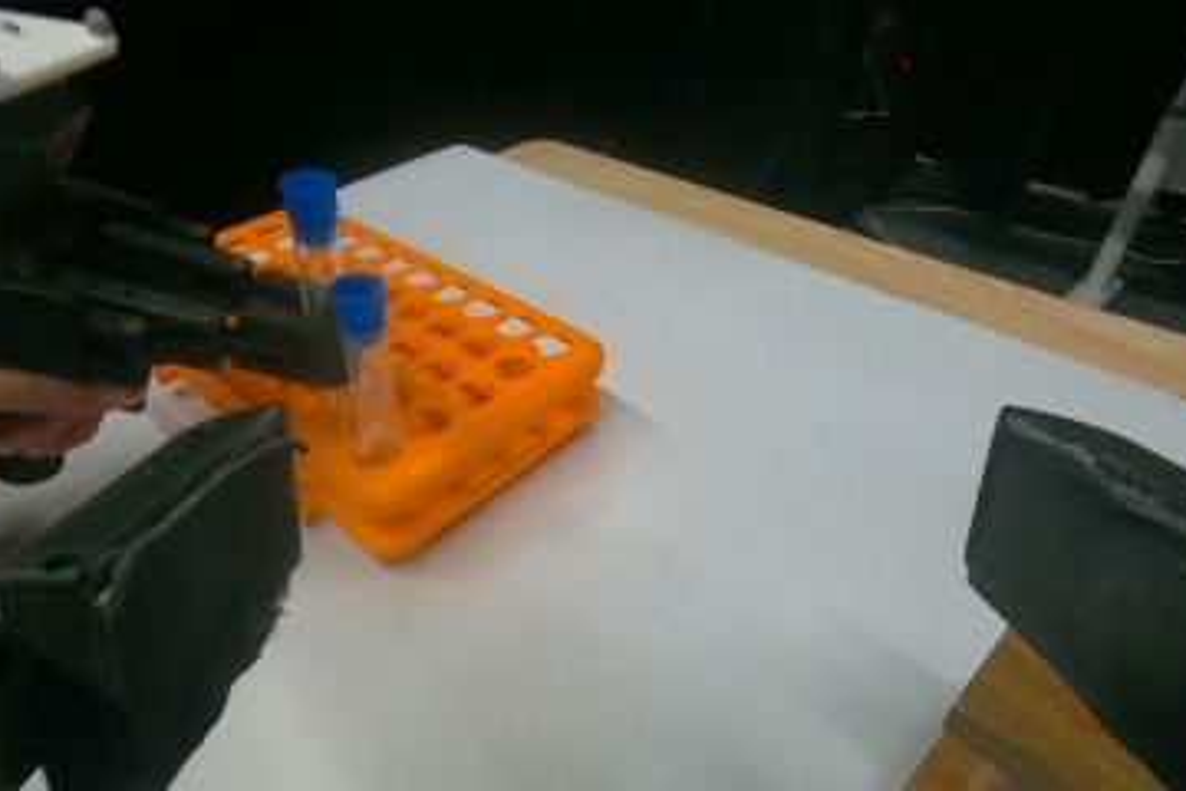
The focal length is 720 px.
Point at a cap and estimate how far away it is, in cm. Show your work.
Position in the image: (304, 186)
Opposite edges: (304, 168), (313, 240)
Apparent size = √((313 - 304)² + (240 - 168)²) = 73 px
Physical size ≈ 2.1 cm
Distance from the camera = focal length · physical size / apparent size = 720 · 2.1 / 73 = 20.7 cm
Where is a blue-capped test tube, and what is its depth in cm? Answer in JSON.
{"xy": [357, 288], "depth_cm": 21.5}
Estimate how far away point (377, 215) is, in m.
0.53
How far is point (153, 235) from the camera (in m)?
0.25
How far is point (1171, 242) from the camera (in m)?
1.62
